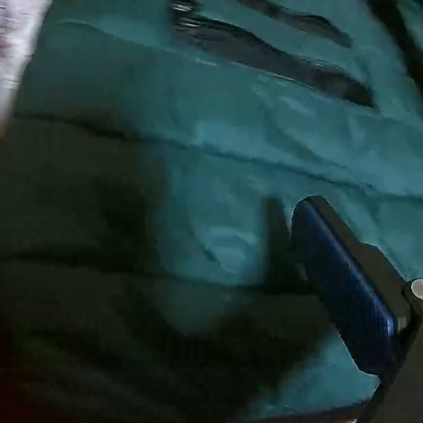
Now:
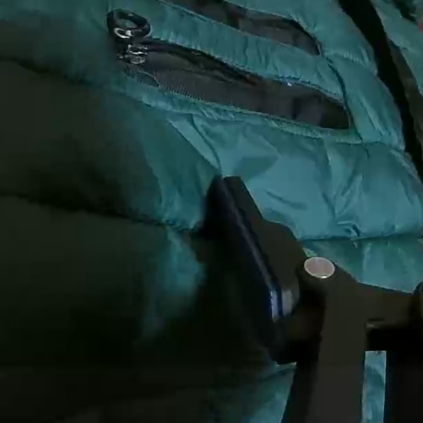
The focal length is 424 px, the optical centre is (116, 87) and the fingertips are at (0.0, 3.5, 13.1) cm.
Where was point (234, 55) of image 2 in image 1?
[272, 37]
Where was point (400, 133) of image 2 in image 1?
out of view
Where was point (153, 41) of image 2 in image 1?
[204, 18]
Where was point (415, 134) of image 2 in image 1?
out of view
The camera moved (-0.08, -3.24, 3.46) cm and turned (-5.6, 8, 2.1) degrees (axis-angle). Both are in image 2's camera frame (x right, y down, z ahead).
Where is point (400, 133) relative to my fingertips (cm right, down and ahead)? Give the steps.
Same point in image 1: out of view, so can't triangulate
Depth by eye ~ 17.8 cm
Right of the camera ~ 14.3 cm
Down from the camera ~ 2.3 cm
From the fingertips = (right, down, depth) - fingertips = (14.3, 2.3, 17.8) - (0.0, 3.5, 13.1) = (14.3, -1.2, 4.7) cm
If I closed now, would that point be between the fingertips? no
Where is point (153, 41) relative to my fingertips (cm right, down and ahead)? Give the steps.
Same point in image 1: (204, 18)
Lens distortion: small
Corrected for the turn = (204, 18) rotated by (5.6, -8, -2.1) degrees = (141, -26)
Parallax in y = -26 - 41 = -67 px
Pixels from centre = -26 - 87 = -113 px
Depth = (focal length * move down - pixels from centre * move ahead) / parallax = (424 * (-3.24) - (-113) * 3.46) / (-67) = (-1373.76 - (-390.98)) / (-67) = -982.78 / (-67) = 14.7 cm
Right of the camera = (x - centre x) * depth / focal length = (153 - 116) * 14.7 / 424 = 1.3 cm
Down from the camera = (y - centre y) * depth / focal length = (41 - 87) * 14.7 / 424 = -1.6 cm
From the fingertips = (right, down, depth) - fingertips = (1.3, -1.6, 14.7) - (0.0, 3.5, 13.1) = (1.3, -5.1, 1.6) cm
If I closed now, would that point be between the fingertips? no
